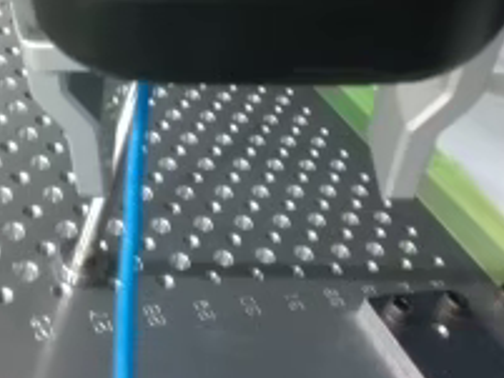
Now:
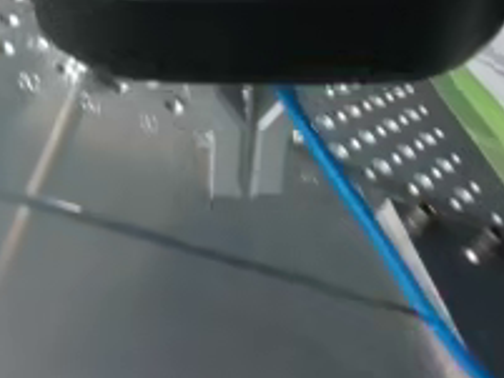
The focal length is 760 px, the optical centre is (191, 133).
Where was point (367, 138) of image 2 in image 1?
[318, 222]
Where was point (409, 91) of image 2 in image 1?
[326, 134]
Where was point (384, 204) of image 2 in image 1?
[362, 304]
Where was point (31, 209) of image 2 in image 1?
out of view
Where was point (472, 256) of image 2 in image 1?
[443, 330]
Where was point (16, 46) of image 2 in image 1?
[15, 281]
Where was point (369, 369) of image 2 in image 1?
out of view
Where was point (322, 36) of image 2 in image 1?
on the gripper
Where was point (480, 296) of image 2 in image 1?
[461, 371]
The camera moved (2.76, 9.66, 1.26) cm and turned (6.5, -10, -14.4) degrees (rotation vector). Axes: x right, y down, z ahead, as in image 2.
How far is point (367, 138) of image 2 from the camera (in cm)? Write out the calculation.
In image 1: (318, 222)
Lens distortion: small
With the camera's turn undone = (318, 222) rotated by (-6.5, 10, 14.4) degrees = (423, 365)
Shift in y = 365 - 138 = 227 px
Pixels from centre = 365 - 133 = 232 px
Depth = (focal length * move down - pixels from centre * move ahead) / shift = (760 * 9.66 - 232 * 1.26) / 227 = (7341.6 - 292.32) / 227 = 7049.28 / 227 = 31.1 cm
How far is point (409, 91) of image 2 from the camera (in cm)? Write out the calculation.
In image 1: (326, 134)
Lens distortion: small
With the camera's turn undone = (326, 134) rotated by (-6.5, 10, 14.4) degrees = (453, 275)
Shift in y = 275 - 91 = 184 px
Pixels from centre = 275 - 133 = 142 px
Depth = (focal length * move down - pixels from centre * move ahead) / shift = (760 * 9.66 - 142 * 1.26) / 184 = (7341.6 - 178.92) / 184 = 7162.68 / 184 = 38.9 cm
